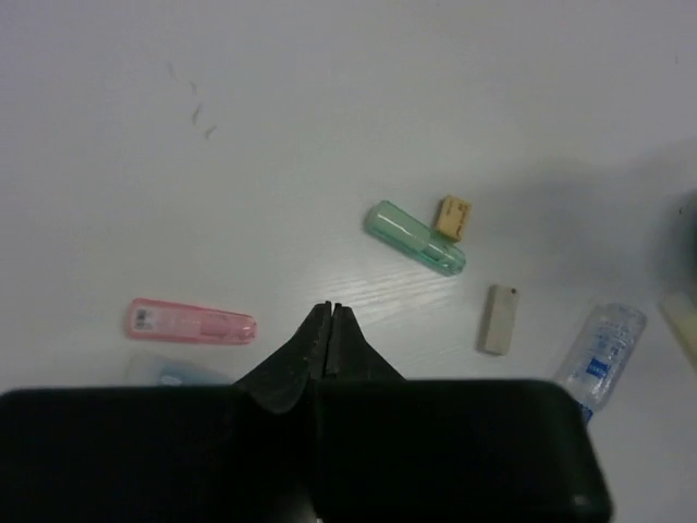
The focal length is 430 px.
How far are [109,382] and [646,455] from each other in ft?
1.374

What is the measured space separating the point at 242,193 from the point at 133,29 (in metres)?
0.152

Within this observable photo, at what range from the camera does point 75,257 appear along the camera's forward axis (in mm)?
288

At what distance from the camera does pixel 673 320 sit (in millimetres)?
378

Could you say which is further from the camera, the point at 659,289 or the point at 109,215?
the point at 659,289

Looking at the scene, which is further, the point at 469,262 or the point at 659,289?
the point at 659,289

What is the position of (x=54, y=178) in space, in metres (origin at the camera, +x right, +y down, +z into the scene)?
(-0.207, -0.058, 0.294)

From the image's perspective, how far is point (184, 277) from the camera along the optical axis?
300 millimetres

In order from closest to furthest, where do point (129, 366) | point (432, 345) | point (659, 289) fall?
point (129, 366), point (432, 345), point (659, 289)

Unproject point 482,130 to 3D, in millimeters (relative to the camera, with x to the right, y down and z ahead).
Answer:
(113, -115, 370)

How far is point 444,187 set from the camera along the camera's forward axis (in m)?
0.353

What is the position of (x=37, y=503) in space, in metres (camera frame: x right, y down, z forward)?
(-0.022, 0.017, 0.029)

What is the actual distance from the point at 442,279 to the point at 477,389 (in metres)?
0.312

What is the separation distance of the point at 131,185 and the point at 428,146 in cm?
23.2

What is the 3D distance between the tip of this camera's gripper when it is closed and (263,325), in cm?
16.9

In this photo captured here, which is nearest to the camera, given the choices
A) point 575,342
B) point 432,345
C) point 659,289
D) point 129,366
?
point 129,366

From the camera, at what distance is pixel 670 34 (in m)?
0.435

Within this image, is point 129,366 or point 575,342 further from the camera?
point 575,342

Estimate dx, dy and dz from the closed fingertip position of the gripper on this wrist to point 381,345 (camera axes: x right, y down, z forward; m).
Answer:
(0.029, 0.044, 0.172)

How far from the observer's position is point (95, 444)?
31mm

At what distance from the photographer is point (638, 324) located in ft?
1.111

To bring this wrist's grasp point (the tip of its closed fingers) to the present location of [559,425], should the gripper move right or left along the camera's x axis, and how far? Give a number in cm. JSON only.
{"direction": "right", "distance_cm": 2.2}

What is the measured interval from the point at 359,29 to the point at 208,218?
0.206m

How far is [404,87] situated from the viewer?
361mm

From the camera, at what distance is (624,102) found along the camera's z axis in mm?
408

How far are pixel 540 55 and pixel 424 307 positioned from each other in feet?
0.877

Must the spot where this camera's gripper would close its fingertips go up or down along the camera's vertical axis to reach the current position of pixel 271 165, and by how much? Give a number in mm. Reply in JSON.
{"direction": "up", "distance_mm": 93}
